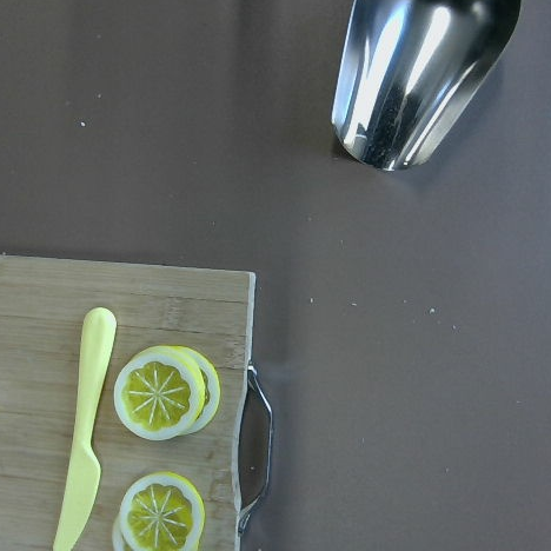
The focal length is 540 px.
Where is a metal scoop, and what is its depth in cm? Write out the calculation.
Position in the image: (423, 47)
Endpoints: (342, 56), (481, 83)
Apparent span = √((481 − 342)² + (83 − 56)²) = 142 px
Actual span ≈ 8.6 cm
Distance = focal length × actual span ÷ apparent span = 540 × 8.6 ÷ 142 = 32.7 cm
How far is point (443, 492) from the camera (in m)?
0.36
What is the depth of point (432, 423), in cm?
36.5
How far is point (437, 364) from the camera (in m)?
0.36
